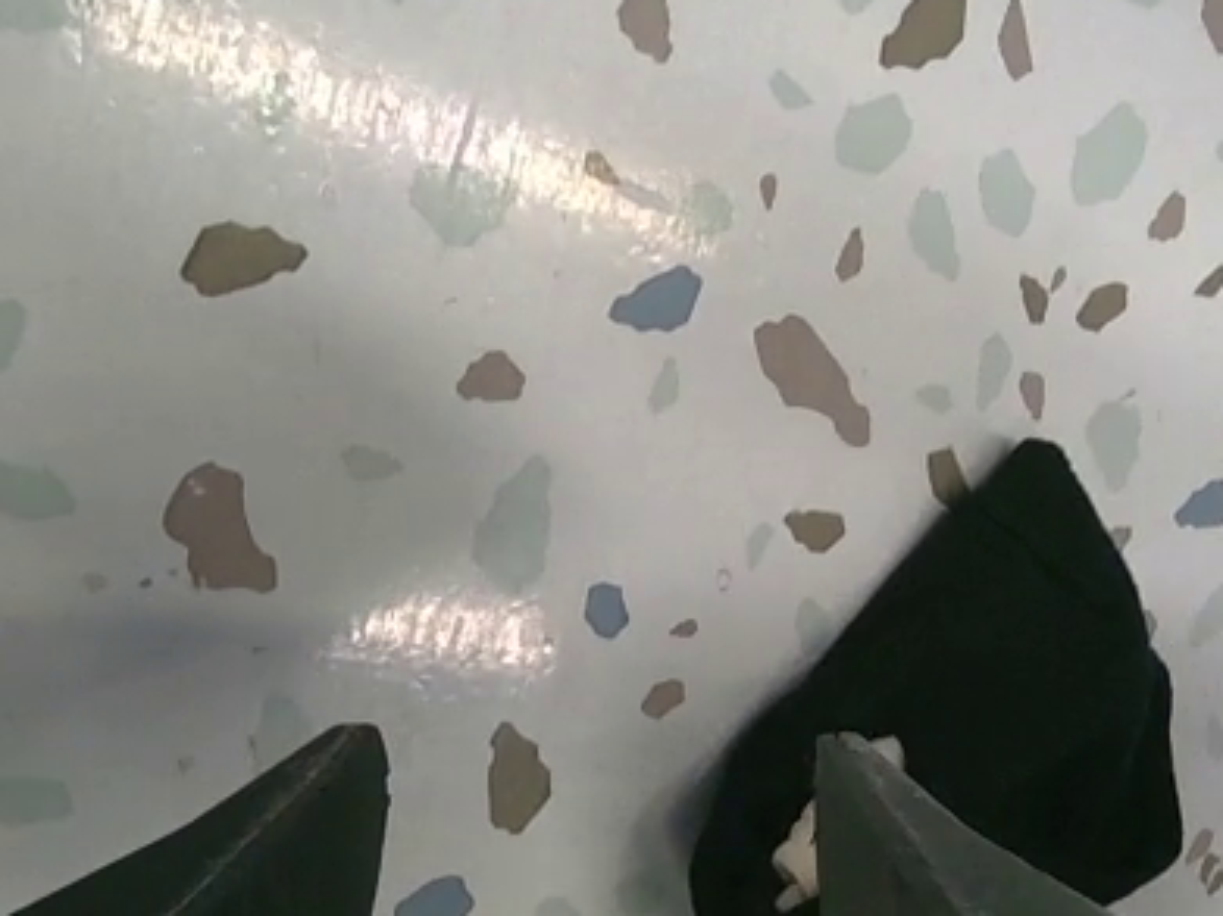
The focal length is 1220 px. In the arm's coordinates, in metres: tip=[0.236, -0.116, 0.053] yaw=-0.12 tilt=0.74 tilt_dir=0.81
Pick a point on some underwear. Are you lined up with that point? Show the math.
Underwear: pixel (1021, 704)
Where the gripper would land if lowered straight down: (466, 650)
Gap right in the picture: about 0.114 m
Gap up in the picture: about -0.031 m
Picture right, in the arm's axes = (cos(yaw), sin(yaw)) = (cos(-0.12), sin(-0.12)) = (0.993, -0.120)
Picture up, in the arm's axes = (-sin(yaw), cos(yaw)) = (0.120, 0.993)
Move = gap right * picture right + gap up * picture up = 0.114 * (0.993, -0.120) + (-0.031) * (0.120, 0.993) = (0.109, -0.044) m
New position = tip + move = (0.236, -0.116) + (0.109, -0.044) = (0.345, -0.160) m
Length of the move = sqrt(0.109^2 + (-0.044)^2) = 0.118 m
Lined up (within 0.02 m)? 0.118 >= 0.02, so no
